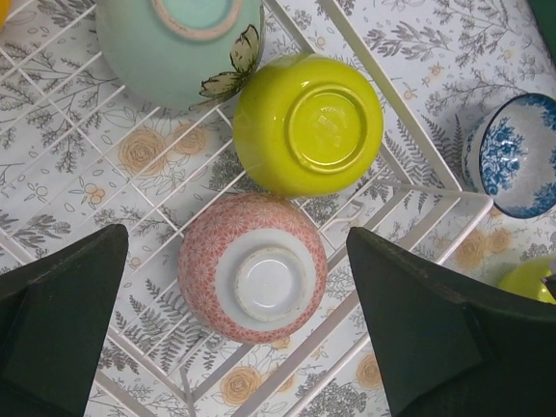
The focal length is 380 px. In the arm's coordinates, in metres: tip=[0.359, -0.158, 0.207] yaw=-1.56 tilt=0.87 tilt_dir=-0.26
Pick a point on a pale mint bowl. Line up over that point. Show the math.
Pale mint bowl: at (180, 25)
Going straight down, the gripper lands at: (175, 199)
Gap right in the picture ≈ -0.011 m
Gap up in the picture ≈ 0.106 m
Picture right, in the arm's axes = (cos(yaw), sin(yaw)) = (cos(-1.56), sin(-1.56)) = (0.011, -1.000)
Picture up, in the arm's axes = (-sin(yaw), cos(yaw)) = (1.000, 0.011)
Move = gap right · picture right + gap up · picture up = -0.011 · (0.011, -1.000) + 0.106 · (1.000, 0.011) = (0.106, 0.012) m
New position = tip + move = (0.359, -0.158) + (0.106, 0.012) = (0.465, -0.146) m
Distance to move = √(0.106² + 0.012²) = 0.107 m
Lined up before moving (within 0.02 m)? 0.107 ≥ 0.02, so no
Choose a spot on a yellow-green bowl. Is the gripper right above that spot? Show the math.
Yellow-green bowl: at (308, 126)
Going straight down, the gripper lands at: (175, 199)
Gap right in the picture ≈ 0.073 m
Gap up in the picture ≈ 0.053 m
Picture right, in the arm's axes = (cos(yaw), sin(yaw)) = (cos(-1.56), sin(-1.56)) = (0.011, -1.000)
Picture up, in the arm's axes = (-sin(yaw), cos(yaw)) = (1.000, 0.011)
Move = gap right · picture right + gap up · picture up = 0.073 · (0.011, -1.000) + 0.053 · (1.000, 0.011) = (0.054, -0.072) m
New position = tip + move = (0.359, -0.158) + (0.054, -0.072) = (0.413, -0.230) m
Distance to move = √(0.054² + (-0.072)²) = 0.090 m
Lined up (within 0.02 m)? 0.090 ≥ 0.02, so no
